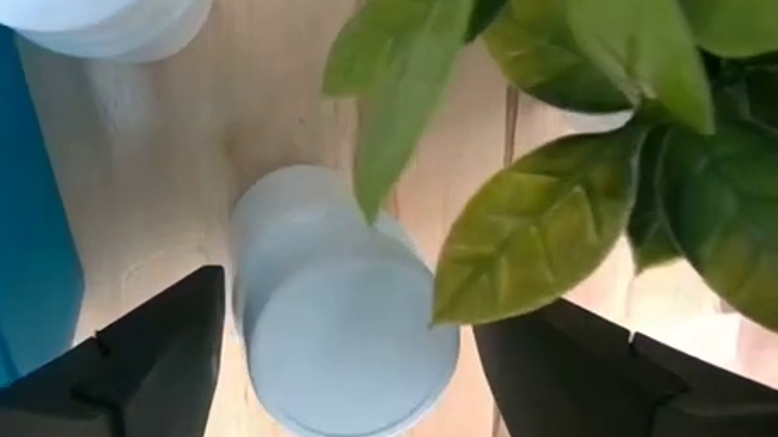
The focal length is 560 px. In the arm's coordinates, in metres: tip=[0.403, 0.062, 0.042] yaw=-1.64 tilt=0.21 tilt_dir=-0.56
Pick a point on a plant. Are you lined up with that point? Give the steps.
Plant: pixel (717, 185)
Where the gripper would land: (360, 297)
Offset right in the picture: about 0.028 m
Offset up in the picture: about 0.029 m
Picture right, in the arm's axes = (cos(yaw), sin(yaw)) = (cos(-1.64), sin(-1.64)) = (-0.069, -0.998)
Picture up, in the arm's axes = (-sin(yaw), cos(yaw)) = (0.998, -0.069)
Move = offset right * picture right + offset up * picture up = 0.028 * (-0.069, -0.998) + 0.029 * (0.998, -0.069) = (0.027, -0.030) m
Goal = tip + move = (0.403, 0.062) + (0.027, -0.030) = (0.430, 0.032) m
Distance to move = sqrt(0.027^2 + (-0.030)^2) = 0.040 m
Lined up (within 0.02 m)? 0.040 >= 0.02, so no
